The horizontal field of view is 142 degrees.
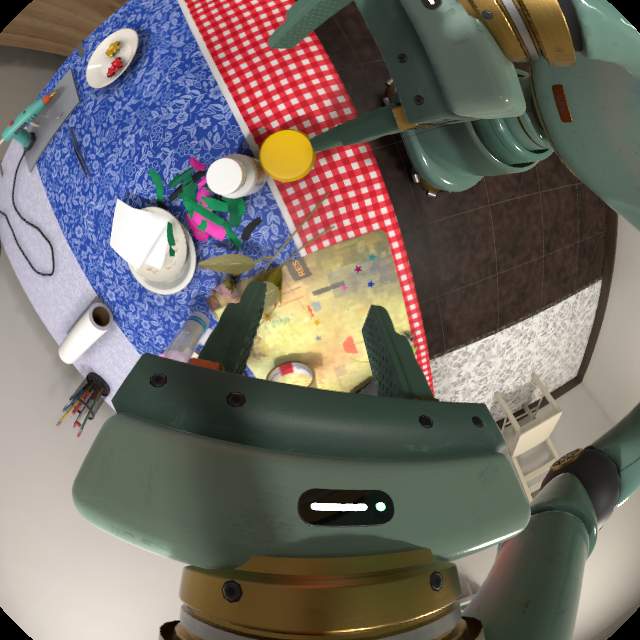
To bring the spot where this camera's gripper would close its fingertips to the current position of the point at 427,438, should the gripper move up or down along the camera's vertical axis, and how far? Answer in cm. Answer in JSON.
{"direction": "down", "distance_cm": 3.8}

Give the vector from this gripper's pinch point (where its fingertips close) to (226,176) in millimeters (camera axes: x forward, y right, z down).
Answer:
(58, -87, -130)

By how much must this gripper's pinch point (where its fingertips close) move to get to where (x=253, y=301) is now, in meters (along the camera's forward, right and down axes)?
(-0.030, -0.030, -0.002)

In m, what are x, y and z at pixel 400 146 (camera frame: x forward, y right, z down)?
(0.874, 0.334, -0.721)

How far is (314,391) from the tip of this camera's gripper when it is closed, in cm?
9.1

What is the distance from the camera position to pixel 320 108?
25.2 cm

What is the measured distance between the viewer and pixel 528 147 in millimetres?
362

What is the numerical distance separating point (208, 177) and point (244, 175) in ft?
0.118

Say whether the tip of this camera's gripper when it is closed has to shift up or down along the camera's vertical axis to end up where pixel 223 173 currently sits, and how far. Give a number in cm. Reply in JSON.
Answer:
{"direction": "up", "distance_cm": 13.3}

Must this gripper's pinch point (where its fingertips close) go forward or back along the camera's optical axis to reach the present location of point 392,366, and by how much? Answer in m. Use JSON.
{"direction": "back", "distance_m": 0.046}

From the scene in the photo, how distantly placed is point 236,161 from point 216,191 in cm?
3.5

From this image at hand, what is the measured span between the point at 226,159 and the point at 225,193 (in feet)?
0.112

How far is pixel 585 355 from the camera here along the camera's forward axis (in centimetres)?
154.6

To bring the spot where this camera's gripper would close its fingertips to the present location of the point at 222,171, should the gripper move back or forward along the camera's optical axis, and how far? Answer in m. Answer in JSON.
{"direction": "forward", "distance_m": 0.055}

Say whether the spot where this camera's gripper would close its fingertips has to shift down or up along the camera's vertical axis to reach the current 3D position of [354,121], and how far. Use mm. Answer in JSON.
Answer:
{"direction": "up", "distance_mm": 103}

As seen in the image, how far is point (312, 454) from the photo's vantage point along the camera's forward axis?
52 mm

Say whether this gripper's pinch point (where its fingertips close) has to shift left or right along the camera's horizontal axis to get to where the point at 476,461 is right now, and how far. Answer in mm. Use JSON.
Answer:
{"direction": "right", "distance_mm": 44}

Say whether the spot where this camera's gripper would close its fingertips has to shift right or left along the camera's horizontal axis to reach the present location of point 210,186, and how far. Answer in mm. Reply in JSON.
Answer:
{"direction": "left", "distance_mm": 105}

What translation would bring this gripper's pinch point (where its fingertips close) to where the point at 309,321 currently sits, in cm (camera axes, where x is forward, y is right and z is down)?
(26.1, -1.5, 1.0)

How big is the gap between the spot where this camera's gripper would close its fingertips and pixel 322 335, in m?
0.278
